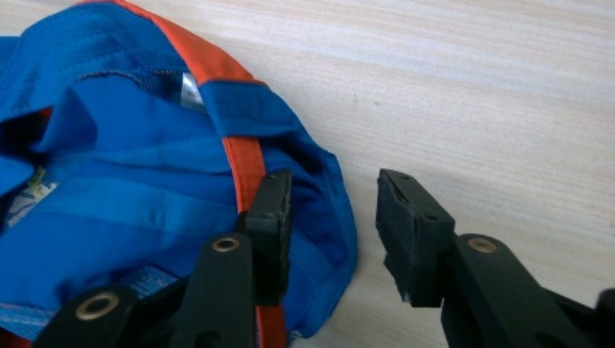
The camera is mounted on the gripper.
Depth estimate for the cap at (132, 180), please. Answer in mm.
123mm
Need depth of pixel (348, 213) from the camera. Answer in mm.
115mm
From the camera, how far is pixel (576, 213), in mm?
118mm
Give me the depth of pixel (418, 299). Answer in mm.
75mm
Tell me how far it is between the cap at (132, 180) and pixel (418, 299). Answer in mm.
110mm
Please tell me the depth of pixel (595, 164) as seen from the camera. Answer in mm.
119mm
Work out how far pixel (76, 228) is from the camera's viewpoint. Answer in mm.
120mm
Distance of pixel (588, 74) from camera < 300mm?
yes
